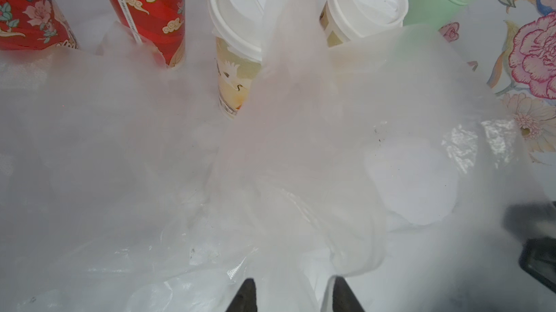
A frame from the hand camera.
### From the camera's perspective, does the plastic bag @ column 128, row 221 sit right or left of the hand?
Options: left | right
left

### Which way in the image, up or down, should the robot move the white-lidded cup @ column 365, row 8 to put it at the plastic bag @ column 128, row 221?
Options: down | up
down

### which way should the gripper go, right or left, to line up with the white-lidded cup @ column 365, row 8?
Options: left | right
right

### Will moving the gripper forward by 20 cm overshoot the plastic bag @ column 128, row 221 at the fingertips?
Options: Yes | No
Yes

